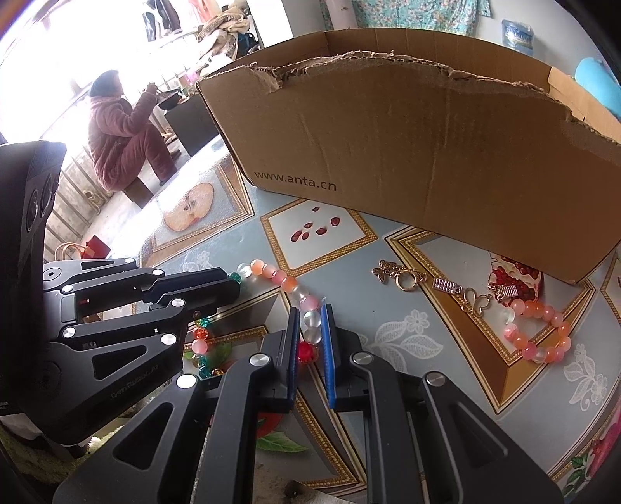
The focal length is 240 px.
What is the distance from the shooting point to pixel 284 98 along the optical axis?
4.45 inches

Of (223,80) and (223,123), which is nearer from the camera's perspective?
(223,80)

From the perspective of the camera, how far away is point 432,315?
12.1 cm

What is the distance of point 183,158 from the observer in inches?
57.07

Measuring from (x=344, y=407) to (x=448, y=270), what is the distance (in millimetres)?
109

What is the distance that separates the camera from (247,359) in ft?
0.255

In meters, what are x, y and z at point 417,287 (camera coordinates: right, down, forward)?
(0.066, 0.019, 0.133)

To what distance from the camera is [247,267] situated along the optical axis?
17.1cm

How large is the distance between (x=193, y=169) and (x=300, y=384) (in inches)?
11.43

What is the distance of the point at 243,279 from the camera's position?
167mm

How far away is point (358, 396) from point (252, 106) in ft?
0.535

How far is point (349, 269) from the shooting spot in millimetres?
151

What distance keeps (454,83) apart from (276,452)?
19.7cm

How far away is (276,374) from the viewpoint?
0.076 metres

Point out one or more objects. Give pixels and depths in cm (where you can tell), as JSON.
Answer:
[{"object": "smaller orange-pink bead bracelet", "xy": [538, 333]}, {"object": "red coat", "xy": [120, 128], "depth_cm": 82.5}, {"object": "necklace", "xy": [280, 276]}]

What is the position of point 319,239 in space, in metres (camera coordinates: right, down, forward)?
(0.009, -0.012, 0.170)

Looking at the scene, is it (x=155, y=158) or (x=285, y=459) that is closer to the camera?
(x=285, y=459)
